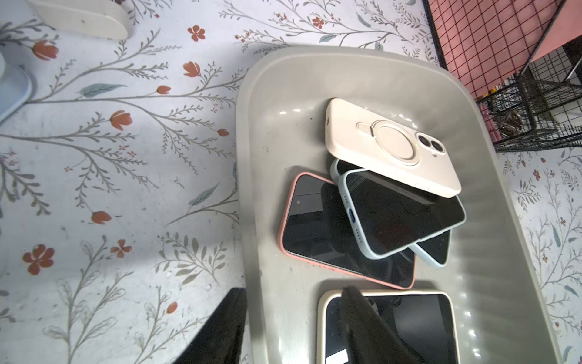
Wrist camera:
The TCP must translate sideways to align with the cream-cased phone at column 368, row 140, by 8 cm right.
In the end effector frame, the vertical misalignment between the approach axis and the cream-cased phone at column 368, row 140 is 3 cm up.
The depth of the pink-cased phone at column 292, row 190 is 19 cm.
